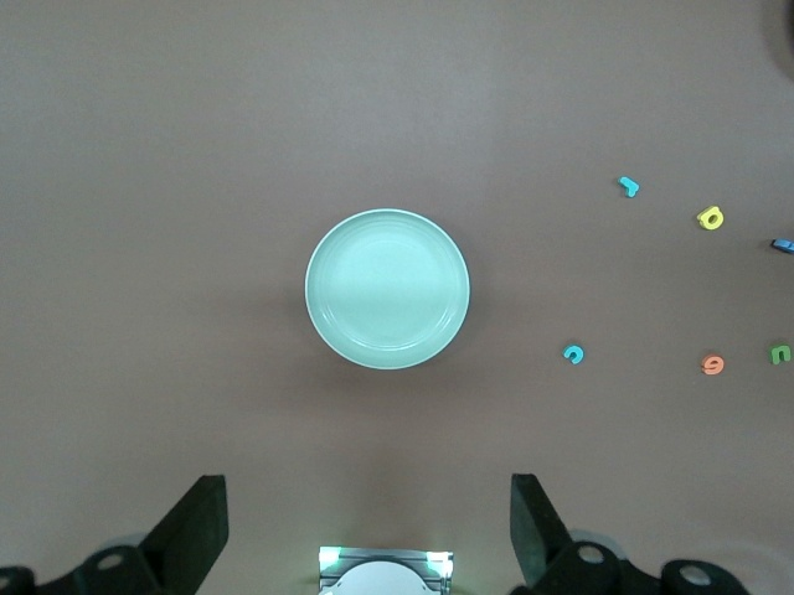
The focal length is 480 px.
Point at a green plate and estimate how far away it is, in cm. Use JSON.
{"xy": [387, 289], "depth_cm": 59.7}
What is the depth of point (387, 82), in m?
0.543
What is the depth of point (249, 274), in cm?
59.7
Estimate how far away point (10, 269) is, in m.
0.592
